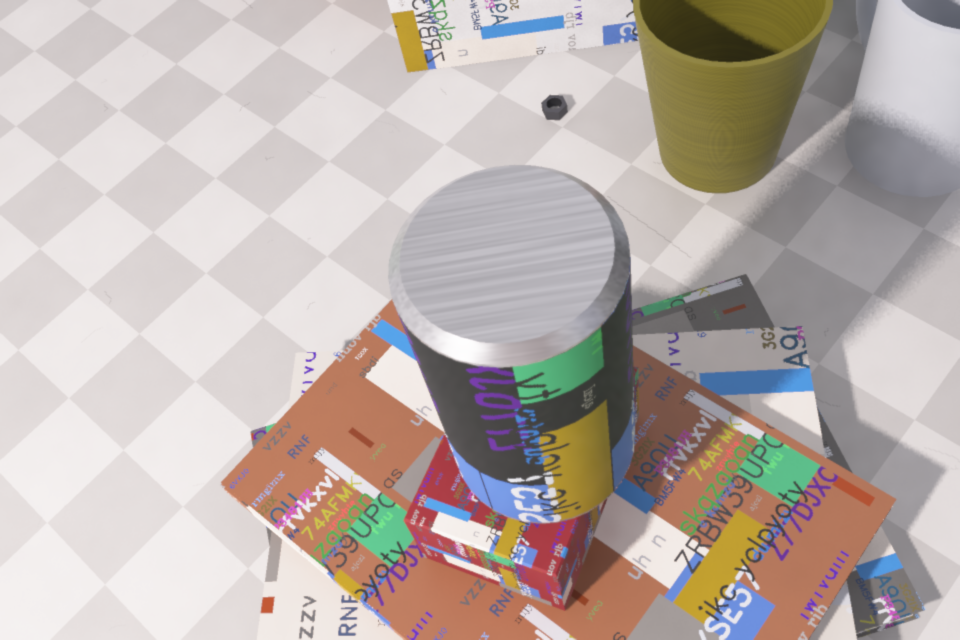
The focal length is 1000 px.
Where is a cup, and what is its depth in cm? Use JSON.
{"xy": [725, 102], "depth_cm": 44.9}
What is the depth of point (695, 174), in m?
0.509
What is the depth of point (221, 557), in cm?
45.2
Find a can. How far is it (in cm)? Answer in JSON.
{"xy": [523, 335], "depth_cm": 25.4}
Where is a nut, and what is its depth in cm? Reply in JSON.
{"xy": [552, 103], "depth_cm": 56.5}
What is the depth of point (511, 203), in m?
0.276
